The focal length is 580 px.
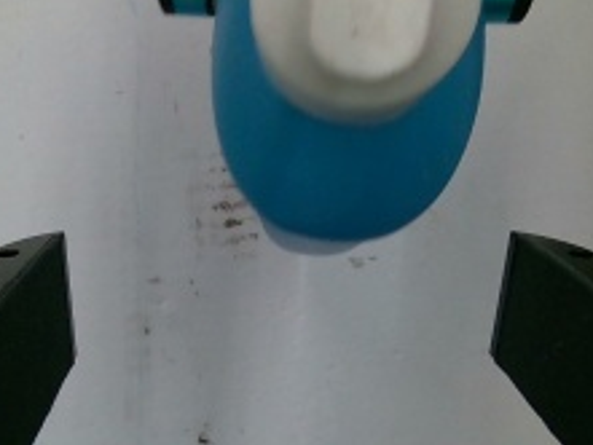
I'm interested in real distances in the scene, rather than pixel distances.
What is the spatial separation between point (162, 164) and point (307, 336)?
0.464ft

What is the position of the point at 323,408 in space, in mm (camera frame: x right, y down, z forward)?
(16, 114, 352)

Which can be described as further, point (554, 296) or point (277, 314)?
point (277, 314)

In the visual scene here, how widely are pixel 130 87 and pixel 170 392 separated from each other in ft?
0.649

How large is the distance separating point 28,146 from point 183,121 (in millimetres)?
105

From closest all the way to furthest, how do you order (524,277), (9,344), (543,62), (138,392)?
1. (9,344)
2. (524,277)
3. (138,392)
4. (543,62)

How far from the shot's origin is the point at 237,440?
349mm

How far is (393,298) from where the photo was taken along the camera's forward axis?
1.182ft

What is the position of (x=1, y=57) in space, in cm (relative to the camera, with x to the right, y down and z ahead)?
(-19.8, -11.1, 37.7)

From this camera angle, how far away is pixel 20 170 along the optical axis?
0.368 metres

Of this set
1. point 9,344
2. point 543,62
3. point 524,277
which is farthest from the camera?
point 543,62

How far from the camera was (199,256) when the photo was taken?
362 millimetres

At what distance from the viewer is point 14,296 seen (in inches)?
3.17

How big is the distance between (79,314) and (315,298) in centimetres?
15.0

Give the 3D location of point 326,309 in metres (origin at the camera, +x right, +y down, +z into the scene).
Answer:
(0.017, 0.054, 0.359)

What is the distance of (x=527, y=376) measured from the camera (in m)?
0.105

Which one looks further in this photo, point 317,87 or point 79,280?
point 79,280

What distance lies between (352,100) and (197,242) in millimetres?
294

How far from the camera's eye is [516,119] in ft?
1.224

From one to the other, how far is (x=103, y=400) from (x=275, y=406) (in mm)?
108

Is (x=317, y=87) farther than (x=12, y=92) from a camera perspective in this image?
No

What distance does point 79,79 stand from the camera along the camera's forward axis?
1.229ft

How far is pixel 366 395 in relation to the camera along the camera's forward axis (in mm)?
354
